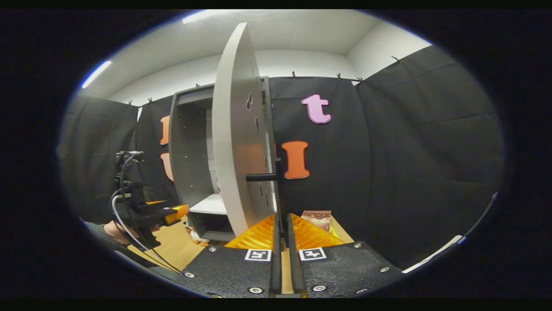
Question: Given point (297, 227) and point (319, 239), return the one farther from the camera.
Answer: Point (297, 227).

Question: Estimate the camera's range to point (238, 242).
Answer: Approx. 8.7 cm.

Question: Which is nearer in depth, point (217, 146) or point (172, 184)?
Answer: Point (217, 146).

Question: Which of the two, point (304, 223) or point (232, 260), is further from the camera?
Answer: Point (304, 223).

